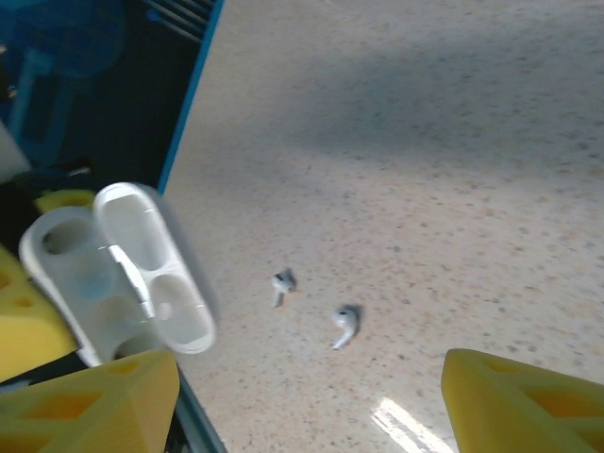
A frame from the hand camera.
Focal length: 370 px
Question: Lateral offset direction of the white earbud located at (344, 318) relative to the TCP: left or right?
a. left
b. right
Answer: b

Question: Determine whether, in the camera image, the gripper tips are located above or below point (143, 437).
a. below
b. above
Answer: b

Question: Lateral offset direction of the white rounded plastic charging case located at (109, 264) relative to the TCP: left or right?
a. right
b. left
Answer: b

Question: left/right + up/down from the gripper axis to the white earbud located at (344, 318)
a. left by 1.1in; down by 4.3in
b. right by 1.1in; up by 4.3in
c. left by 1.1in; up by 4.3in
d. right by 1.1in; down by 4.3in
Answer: d

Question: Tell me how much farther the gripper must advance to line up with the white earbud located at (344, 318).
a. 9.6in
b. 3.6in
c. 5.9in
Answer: c

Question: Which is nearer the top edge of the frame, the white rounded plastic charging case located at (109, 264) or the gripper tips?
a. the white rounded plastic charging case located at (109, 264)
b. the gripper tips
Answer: a

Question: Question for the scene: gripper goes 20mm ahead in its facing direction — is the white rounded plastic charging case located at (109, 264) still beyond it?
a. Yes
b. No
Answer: a

